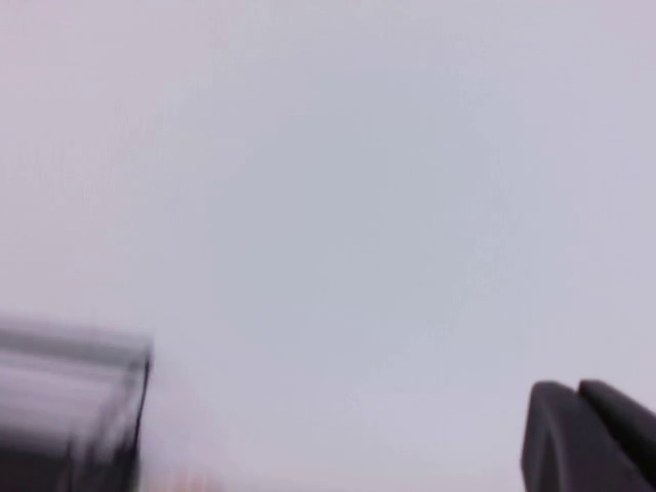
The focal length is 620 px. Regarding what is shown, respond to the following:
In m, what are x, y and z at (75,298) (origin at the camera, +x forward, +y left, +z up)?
(0.644, 0.257, -0.039)

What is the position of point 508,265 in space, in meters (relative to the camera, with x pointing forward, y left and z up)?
(0.598, -0.176, -0.005)

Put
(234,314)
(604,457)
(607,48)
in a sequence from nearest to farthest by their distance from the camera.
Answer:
(604,457) < (607,48) < (234,314)

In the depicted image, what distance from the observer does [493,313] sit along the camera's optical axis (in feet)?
1.997

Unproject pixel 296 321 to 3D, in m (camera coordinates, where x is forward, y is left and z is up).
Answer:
(0.629, 0.029, -0.061)

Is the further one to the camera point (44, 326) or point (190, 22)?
point (44, 326)

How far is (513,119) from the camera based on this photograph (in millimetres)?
575

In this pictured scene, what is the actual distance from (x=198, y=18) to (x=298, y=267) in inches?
9.94

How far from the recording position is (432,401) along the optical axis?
632mm

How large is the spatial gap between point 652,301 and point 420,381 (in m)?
0.232

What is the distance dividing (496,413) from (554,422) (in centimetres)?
55.9

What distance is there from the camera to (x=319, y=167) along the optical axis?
599 millimetres

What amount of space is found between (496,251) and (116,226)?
37.6 centimetres

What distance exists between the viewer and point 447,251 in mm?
601

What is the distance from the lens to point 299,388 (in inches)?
25.26

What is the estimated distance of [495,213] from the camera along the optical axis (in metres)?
0.590

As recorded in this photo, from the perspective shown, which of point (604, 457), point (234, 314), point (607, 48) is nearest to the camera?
point (604, 457)

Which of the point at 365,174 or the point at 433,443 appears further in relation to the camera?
the point at 433,443

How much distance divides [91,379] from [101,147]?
242 mm

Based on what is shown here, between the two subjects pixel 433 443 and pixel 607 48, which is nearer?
pixel 607 48

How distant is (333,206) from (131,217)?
0.666 feet

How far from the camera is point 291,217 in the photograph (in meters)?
0.610

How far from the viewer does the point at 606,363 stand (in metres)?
0.608
